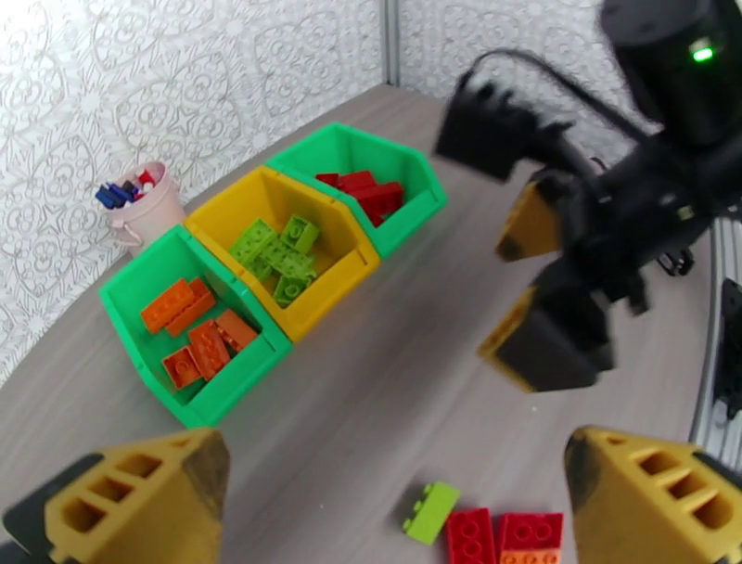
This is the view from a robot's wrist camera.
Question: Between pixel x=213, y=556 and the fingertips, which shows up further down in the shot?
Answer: Pixel x=213, y=556 is further down in the shot.

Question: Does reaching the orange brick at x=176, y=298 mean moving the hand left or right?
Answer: Left, judging by the image.

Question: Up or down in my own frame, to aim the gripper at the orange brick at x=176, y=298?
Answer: Go down.

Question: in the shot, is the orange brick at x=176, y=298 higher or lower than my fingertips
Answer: In the shot, the orange brick at x=176, y=298 appears higher than the fingertips.

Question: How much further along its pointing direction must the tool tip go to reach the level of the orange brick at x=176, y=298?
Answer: 247 mm.

